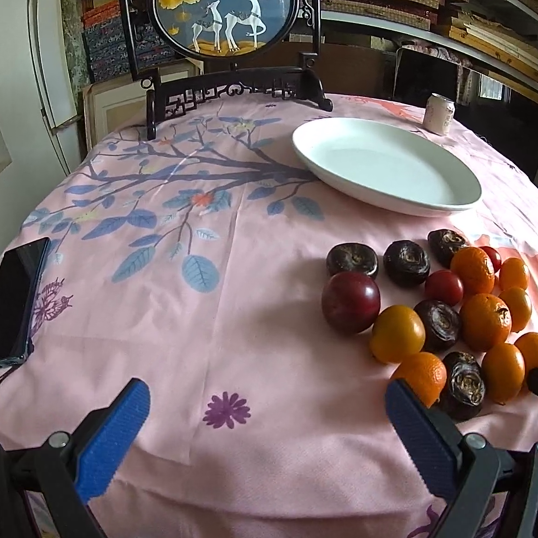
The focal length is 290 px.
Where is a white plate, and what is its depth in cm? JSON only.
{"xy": [384, 166], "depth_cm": 33.7}
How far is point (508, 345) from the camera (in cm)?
14.1
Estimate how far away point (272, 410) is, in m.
0.157
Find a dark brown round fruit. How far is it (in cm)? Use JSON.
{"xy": [350, 301], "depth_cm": 16.9}
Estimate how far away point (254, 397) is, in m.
0.162
